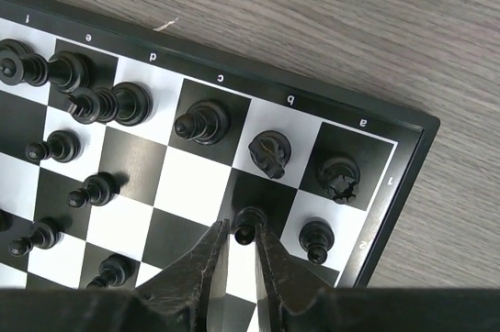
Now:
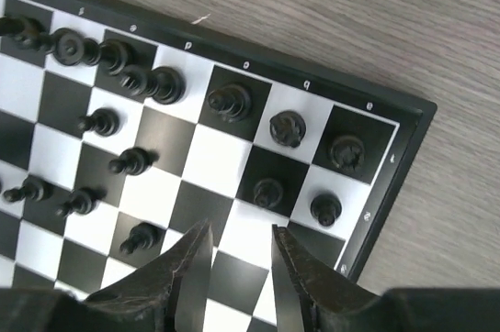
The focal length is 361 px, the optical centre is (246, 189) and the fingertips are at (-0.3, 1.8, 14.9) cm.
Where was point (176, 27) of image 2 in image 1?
[138, 36]
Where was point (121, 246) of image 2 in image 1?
[90, 283]
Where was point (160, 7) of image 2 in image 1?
[120, 11]
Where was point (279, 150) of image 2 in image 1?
[262, 174]
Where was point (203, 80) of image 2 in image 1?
[172, 96]
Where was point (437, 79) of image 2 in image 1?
[439, 88]
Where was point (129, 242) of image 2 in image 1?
[98, 280]
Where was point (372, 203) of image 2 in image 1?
[368, 230]
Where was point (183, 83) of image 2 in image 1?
[149, 101]
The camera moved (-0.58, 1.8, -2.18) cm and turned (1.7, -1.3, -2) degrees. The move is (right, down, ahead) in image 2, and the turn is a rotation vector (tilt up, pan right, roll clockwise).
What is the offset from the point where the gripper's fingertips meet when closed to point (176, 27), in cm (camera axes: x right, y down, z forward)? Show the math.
Same point in image 1: (138, 36)
Lens distortion: small
Without the rotation = (138, 36) rotated by (-1.7, 1.3, 2) degrees = (153, 46)
Shift in x = 153 - 176 = -23 px
Pixels from centre = 153 - 246 = -93 px
Depth = (focal length * move right - pixels from centre * move ahead) / shift = (361 * (-0.58) - (-93) * (-2.18)) / (-23) = (-209.38 - 202.74) / (-23) = -412.12 / (-23) = 17.9 cm
Right of the camera = (x - centre x) * depth / focal length = (176 - 246) * 17.9 / 361 = -3.5 cm
Down from the camera = (y - centre y) * depth / focal length = (27 - 189) * 17.9 / 361 = -8.0 cm
From the fingertips = (right, down, depth) - fingertips = (-3.5, -8.0, 17.9) - (-0.3, 1.8, 14.9) = (-3.2, -9.8, 3.0) cm
Would closing now pinch that exact spot? no
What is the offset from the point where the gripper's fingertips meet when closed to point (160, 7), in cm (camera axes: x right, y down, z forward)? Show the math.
Same point in image 1: (120, 11)
Lens distortion: small
Without the rotation = (120, 11) rotated by (-1.7, 1.3, 2) degrees = (137, 21)
Shift in x = 137 - 160 = -23 px
Pixels from centre = 137 - 246 = -109 px
Depth = (focal length * move right - pixels from centre * move ahead) / shift = (361 * (-0.58) - (-109) * (-2.18)) / (-23) = (-209.38 - 237.62) / (-23) = -447 / (-23) = 19.4 cm
Right of the camera = (x - centre x) * depth / focal length = (160 - 246) * 19.4 / 361 = -4.6 cm
Down from the camera = (y - centre y) * depth / focal length = (7 - 189) * 19.4 / 361 = -9.8 cm
From the fingertips = (right, down, depth) - fingertips = (-4.6, -9.8, 19.4) - (-0.3, 1.8, 14.9) = (-4.3, -11.6, 4.5) cm
Would closing now pinch that exact spot? no
